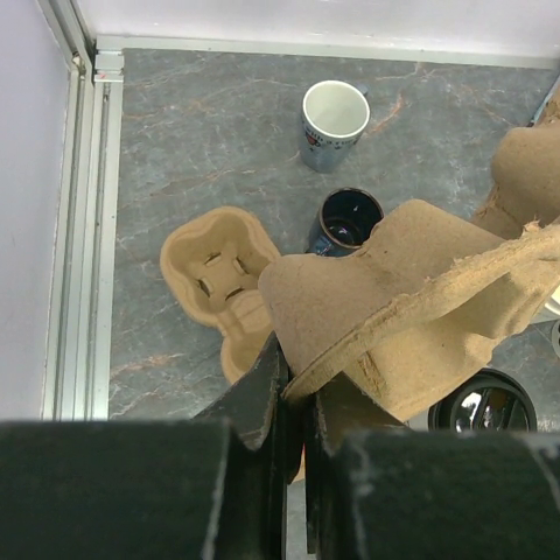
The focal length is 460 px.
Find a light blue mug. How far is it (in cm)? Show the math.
Position in the image: (336, 111)
Edge pixels: (330, 170), (338, 81)
Span in pixels = sqrt((338 - 330)**2 + (170 - 81)**2) = 89 px
Physical span ~ 9.4 cm
Distance from the camera = focal length * physical span / span in pixels = 460 * 9.4 / 89 = 48.6 cm
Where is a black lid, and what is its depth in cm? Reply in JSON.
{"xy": [491, 403], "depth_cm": 36.0}
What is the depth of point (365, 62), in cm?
59.6
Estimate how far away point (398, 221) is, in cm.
12.4
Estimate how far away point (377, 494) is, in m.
0.031
